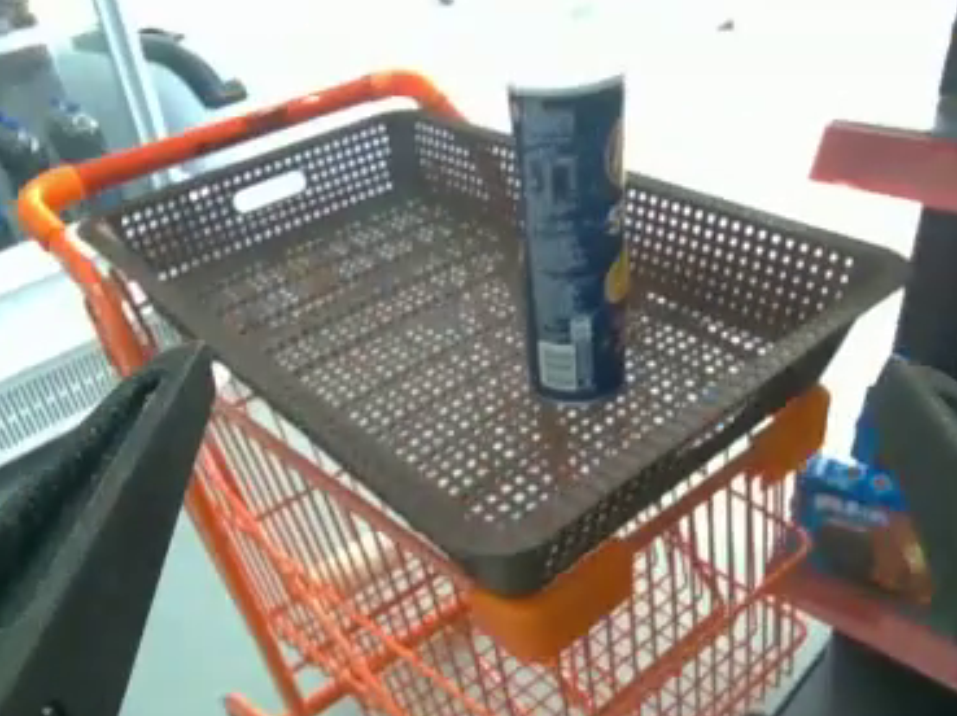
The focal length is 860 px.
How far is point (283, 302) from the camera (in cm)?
71.6
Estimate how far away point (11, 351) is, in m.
1.69
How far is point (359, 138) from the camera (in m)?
0.79
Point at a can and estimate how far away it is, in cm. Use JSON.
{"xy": [569, 118], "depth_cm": 43.9}
